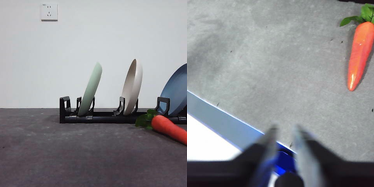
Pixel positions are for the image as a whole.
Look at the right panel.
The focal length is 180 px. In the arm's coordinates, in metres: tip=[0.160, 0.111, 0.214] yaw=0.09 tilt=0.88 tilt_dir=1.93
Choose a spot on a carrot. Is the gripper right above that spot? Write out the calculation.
Carrot: at (359, 55)
Going straight down, the gripper lands at: (320, 159)
Error right in the picture ≈ 0.092 m
Error up in the picture ≈ 0.180 m
Picture right, in the arm's axes = (cos(yaw), sin(yaw)) = (cos(0.09), sin(0.09)) = (0.996, 0.090)
Picture up, in the arm's axes = (-sin(yaw), cos(yaw)) = (-0.090, 0.996)
Move = error right × picture right + error up × picture up = 0.092 × (0.996, 0.090) + 0.180 × (-0.090, 0.996) = (0.075, 0.188) m
New position = tip + move = (0.160, 0.111) + (0.075, 0.188) = (0.235, 0.299) m
Distance to move = √(0.075² + 0.188²) = 0.202 m
Lined up (within 0.02 m)? 0.202 ≥ 0.02, so no
